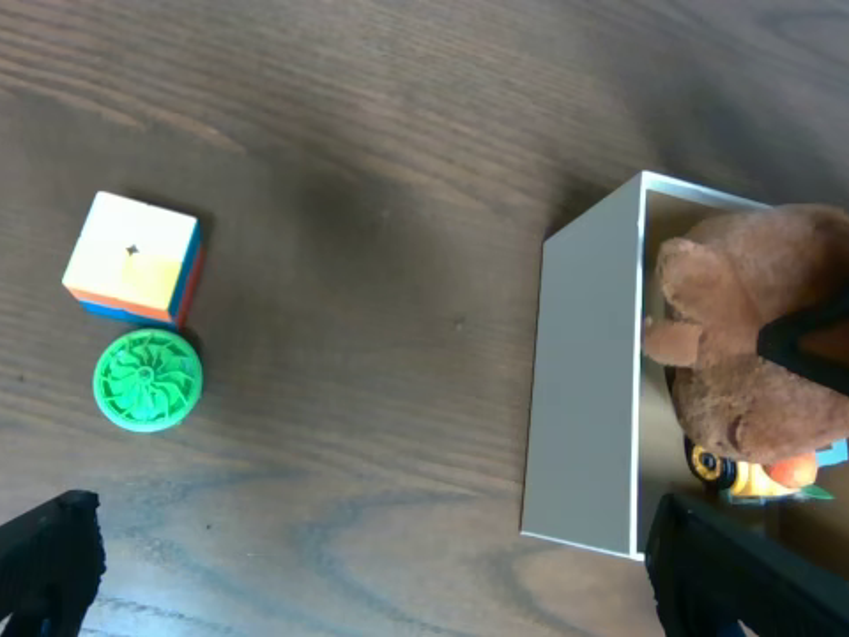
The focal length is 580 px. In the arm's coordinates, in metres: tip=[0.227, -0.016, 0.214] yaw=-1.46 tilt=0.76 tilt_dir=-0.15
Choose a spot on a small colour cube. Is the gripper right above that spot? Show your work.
Small colour cube: pixel (133, 271)
Spot straight below the gripper: (265, 492)
Offset right in the picture ≈ -0.070 m
Offset up in the picture ≈ 0.101 m
Picture right, in the arm's axes = (cos(yaw), sin(yaw)) = (cos(-1.46), sin(-1.46)) = (0.111, -0.994)
Picture up, in the arm's axes = (-sin(yaw), cos(yaw)) = (0.994, 0.111)
Move = offset right × picture right + offset up × picture up = -0.070 × (0.111, -0.994) + 0.101 × (0.994, 0.111) = (0.093, 0.081) m
Goal = tip + move = (0.227, -0.016) + (0.093, 0.081) = (0.320, 0.065) m
Distance to move = √(0.093² + 0.081²) = 0.123 m
Lined up (within 0.02 m)? 0.123 ≥ 0.02, so no
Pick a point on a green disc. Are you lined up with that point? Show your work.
Green disc: pixel (147, 368)
Spot straight below the gripper: (265, 492)
Offset right in the picture ≈ -0.062 m
Offset up in the picture ≈ 0.059 m
Picture right, in the arm's axes = (cos(yaw), sin(yaw)) = (cos(-1.46), sin(-1.46)) = (0.111, -0.994)
Picture up, in the arm's axes = (-sin(yaw), cos(yaw)) = (0.994, 0.111)
Move = offset right × picture right + offset up × picture up = -0.062 × (0.111, -0.994) + 0.059 × (0.994, 0.111) = (0.052, 0.068) m
Goal = tip + move = (0.227, -0.016) + (0.052, 0.068) = (0.279, 0.052) m
Distance to move = √(0.052² + 0.068²) = 0.086 m
Lined up (within 0.02 m)? 0.086 ≥ 0.02, so no
